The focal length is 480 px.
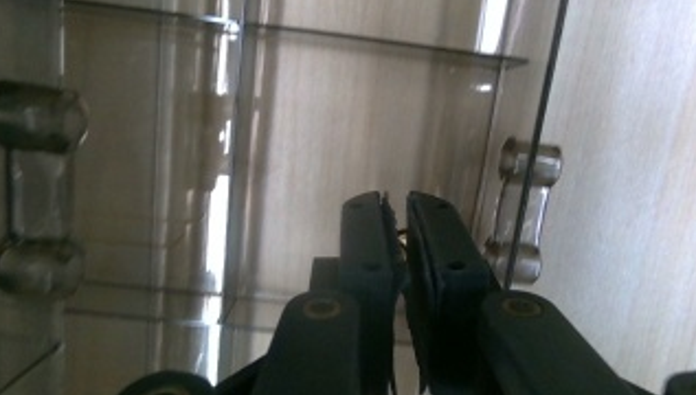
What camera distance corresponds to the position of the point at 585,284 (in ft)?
0.449

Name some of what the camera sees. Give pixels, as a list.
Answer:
- clear handle [525, 207]

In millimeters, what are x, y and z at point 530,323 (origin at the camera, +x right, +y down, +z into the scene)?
(26, 18, 68)

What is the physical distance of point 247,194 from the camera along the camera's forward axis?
13.0cm

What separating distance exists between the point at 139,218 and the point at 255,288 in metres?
0.037

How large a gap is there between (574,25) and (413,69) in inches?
1.69

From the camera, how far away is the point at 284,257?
13.4cm

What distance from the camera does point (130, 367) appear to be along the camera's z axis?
0.459 ft

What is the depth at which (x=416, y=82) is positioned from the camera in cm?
12.5

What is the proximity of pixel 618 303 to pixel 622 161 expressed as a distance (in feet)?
0.138

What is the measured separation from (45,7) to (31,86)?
0.050 m

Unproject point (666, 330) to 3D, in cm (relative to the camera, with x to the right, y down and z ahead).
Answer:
(9.5, 4.0, 14.0)

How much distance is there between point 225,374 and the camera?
0.141 m

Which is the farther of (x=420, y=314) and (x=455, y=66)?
(x=455, y=66)

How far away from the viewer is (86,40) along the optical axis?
4.75 inches

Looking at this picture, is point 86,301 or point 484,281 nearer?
point 484,281

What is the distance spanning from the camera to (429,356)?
7.9cm

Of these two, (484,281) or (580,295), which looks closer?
(484,281)
